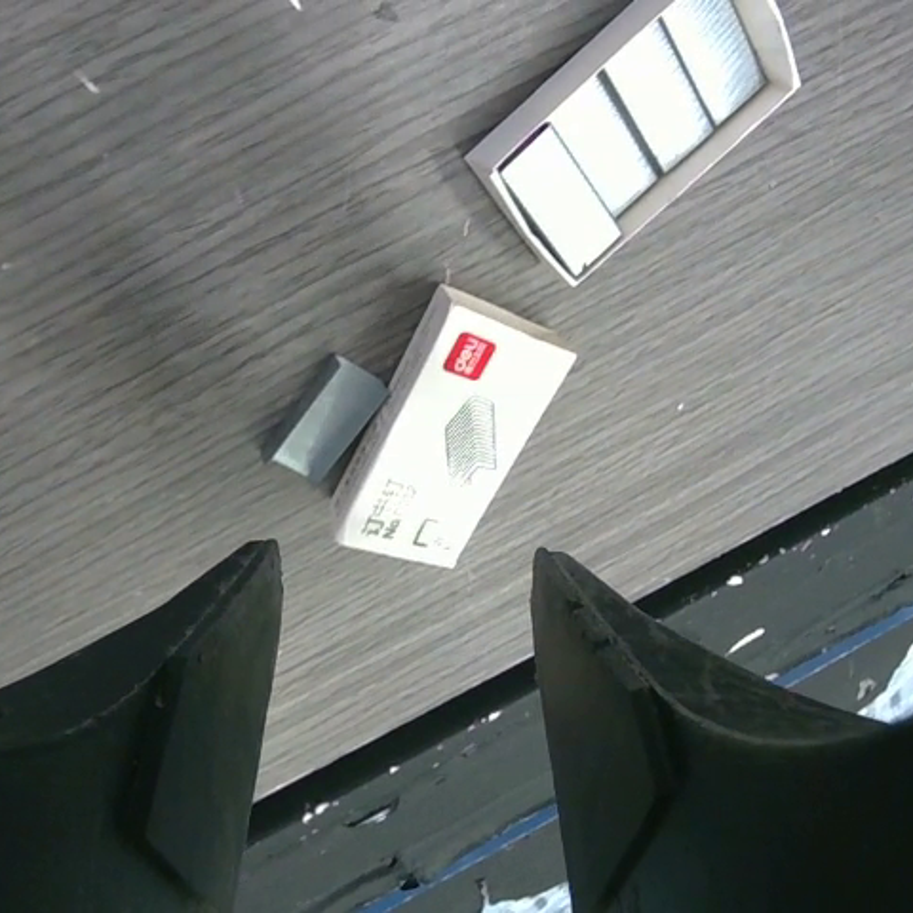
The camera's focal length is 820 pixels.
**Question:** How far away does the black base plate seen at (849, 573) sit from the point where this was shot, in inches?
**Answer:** 10 in

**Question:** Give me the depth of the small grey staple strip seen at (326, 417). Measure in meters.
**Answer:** 0.17 m

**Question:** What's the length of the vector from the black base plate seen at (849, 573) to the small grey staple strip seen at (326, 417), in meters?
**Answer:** 0.19 m

